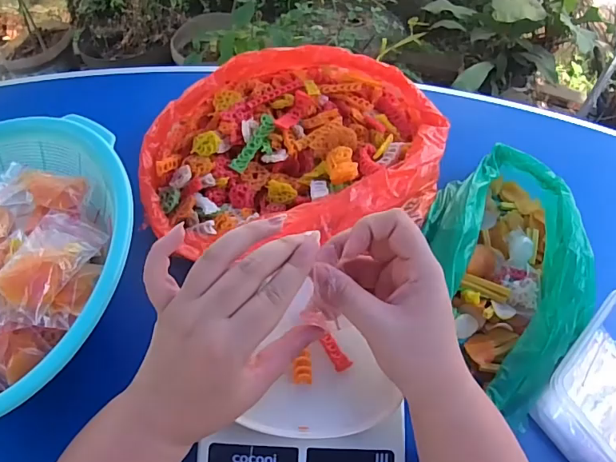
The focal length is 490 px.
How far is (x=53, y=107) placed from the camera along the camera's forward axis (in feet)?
2.115

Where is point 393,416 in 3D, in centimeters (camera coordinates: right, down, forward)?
(6.7, 14.1, 35.7)

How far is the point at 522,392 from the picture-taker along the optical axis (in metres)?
0.385

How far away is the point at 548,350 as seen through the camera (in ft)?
1.275

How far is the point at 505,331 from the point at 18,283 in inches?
16.36

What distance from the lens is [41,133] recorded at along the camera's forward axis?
441mm

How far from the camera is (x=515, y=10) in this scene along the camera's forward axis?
129.8 cm

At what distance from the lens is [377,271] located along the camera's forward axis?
0.339 meters

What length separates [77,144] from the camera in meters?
0.430

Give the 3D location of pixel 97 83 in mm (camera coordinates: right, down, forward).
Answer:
(-304, -235, 665)

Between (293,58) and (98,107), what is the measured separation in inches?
13.54

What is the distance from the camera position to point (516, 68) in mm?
1579

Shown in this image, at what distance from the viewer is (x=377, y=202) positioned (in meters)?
0.407

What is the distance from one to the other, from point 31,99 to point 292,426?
0.607 m

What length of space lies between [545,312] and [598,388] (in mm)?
95

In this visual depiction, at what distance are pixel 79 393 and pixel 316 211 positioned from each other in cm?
24.2

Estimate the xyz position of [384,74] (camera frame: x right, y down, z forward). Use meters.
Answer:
(0.081, -0.172, 0.508)
